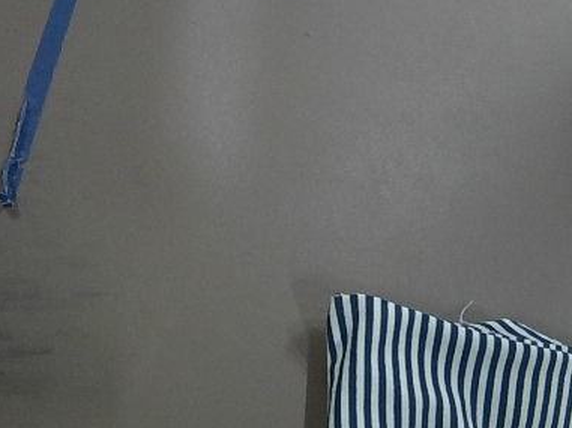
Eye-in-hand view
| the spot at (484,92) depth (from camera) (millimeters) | 395 |
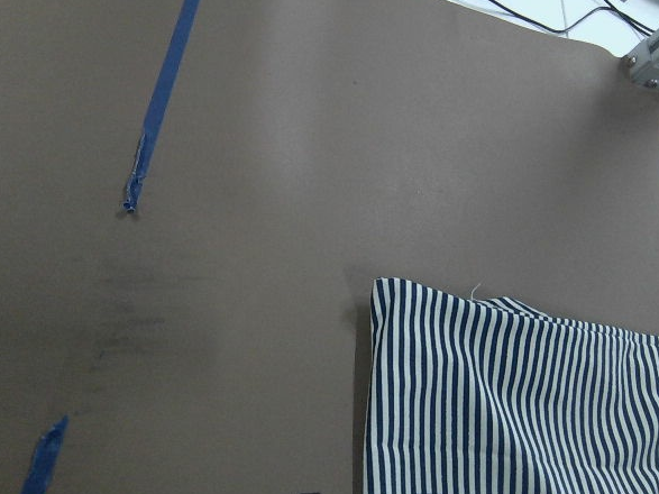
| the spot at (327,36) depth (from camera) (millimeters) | 377 |
